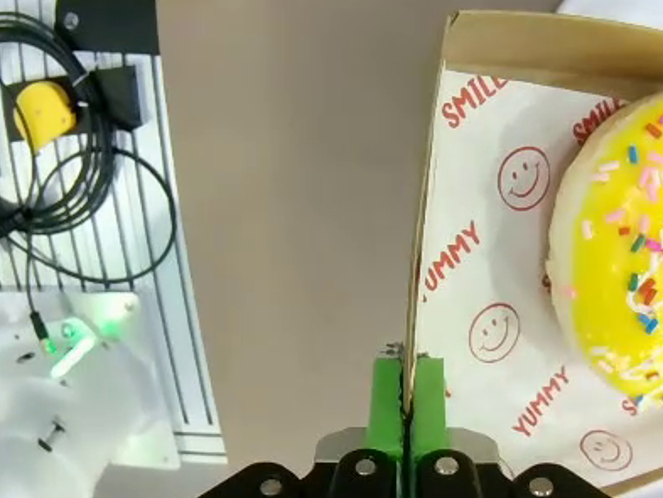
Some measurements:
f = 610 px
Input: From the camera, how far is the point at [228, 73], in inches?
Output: 15.4
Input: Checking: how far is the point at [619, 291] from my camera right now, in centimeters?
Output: 14.3
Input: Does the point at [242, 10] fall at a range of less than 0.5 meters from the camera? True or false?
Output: True.
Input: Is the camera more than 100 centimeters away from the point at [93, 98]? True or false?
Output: False.
